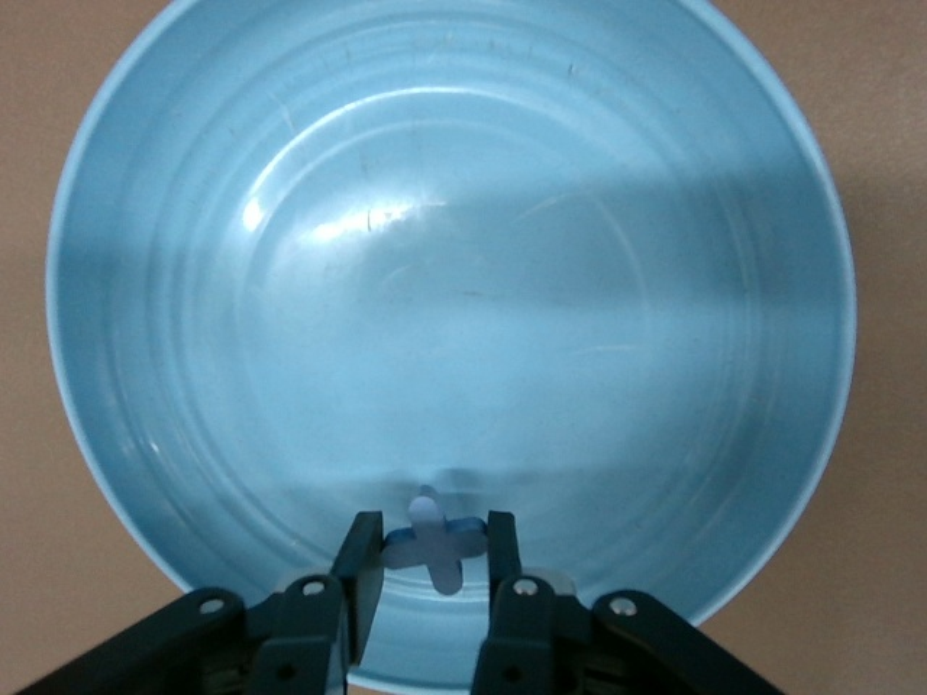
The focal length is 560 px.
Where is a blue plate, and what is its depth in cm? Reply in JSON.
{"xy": [435, 259], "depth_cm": 15.1}
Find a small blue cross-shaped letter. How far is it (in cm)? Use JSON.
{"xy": [436, 558], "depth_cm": 15.2}
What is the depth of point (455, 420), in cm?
16.1
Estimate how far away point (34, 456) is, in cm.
18.6
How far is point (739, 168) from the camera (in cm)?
13.0
